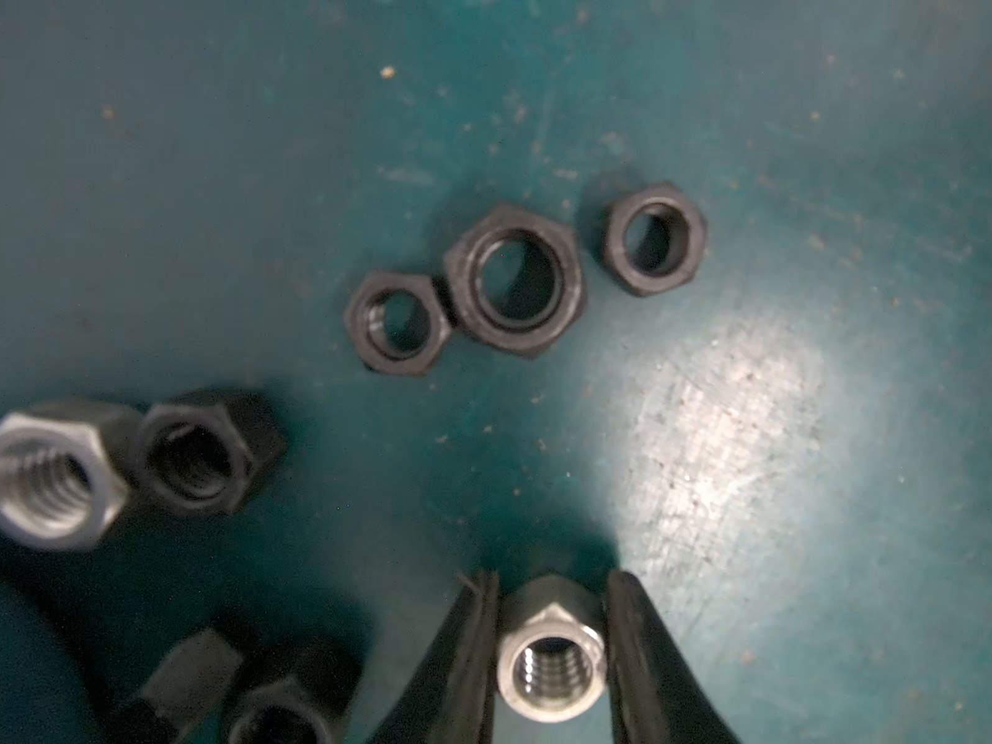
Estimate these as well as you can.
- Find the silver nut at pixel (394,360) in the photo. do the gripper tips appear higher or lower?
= lower
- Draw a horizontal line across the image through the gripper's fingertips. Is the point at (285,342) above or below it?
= above
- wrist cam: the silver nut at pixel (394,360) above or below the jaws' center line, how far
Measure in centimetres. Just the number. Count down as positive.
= -5.4
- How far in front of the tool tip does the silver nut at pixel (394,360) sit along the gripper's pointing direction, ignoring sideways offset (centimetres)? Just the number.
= 0.6
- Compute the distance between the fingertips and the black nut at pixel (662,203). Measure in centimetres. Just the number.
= 8.2
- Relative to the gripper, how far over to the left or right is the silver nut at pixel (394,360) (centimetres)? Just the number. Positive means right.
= -2.9
